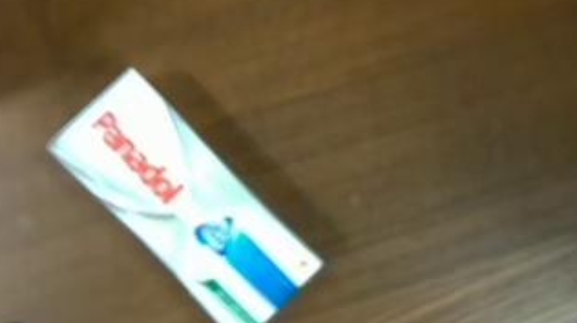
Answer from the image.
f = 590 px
Prompt: Is the breadth of the white printed packet smaller than 2 centimeters?
Response: no

Prompt: How long is the white printed packet, as best you can tell?
Response: about 11.9 centimeters

